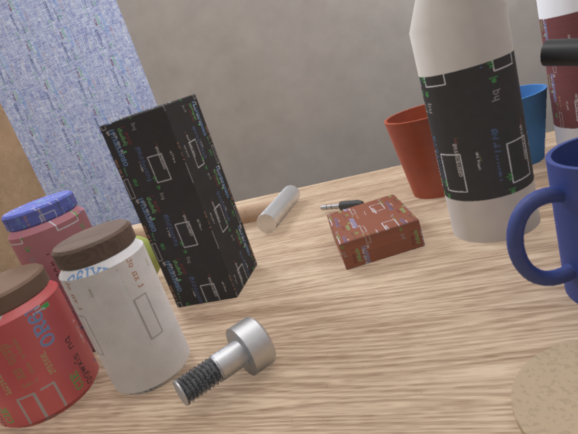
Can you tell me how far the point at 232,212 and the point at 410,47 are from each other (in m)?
0.58

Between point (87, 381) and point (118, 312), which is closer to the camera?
point (118, 312)

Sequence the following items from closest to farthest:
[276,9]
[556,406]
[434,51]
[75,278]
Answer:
[556,406] → [75,278] → [434,51] → [276,9]

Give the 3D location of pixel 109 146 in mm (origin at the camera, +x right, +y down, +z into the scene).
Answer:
(-164, -64, 445)

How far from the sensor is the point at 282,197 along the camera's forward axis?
671 millimetres

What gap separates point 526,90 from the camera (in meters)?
0.59

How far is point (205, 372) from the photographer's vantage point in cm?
32.7

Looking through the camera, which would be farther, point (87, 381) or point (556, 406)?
point (87, 381)

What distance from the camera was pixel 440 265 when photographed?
0.41m

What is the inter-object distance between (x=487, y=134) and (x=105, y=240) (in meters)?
0.30

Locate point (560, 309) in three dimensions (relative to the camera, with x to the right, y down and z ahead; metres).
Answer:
(0.175, 0.059, 0.314)

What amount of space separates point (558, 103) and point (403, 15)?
45.3 cm

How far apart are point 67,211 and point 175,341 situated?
0.16m

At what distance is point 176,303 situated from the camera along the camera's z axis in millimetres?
496

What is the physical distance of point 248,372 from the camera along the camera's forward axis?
353mm

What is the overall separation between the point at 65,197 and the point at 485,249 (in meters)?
0.37

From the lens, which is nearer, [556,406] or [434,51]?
[556,406]

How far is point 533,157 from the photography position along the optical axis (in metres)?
0.56

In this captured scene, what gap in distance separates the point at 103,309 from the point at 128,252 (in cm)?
4.3

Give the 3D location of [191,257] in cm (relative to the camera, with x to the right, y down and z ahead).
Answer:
(-9.4, 3.9, 47.1)

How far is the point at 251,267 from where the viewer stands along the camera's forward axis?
0.52 meters

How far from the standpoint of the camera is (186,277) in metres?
0.48

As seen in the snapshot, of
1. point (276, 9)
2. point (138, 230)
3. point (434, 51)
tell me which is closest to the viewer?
point (434, 51)
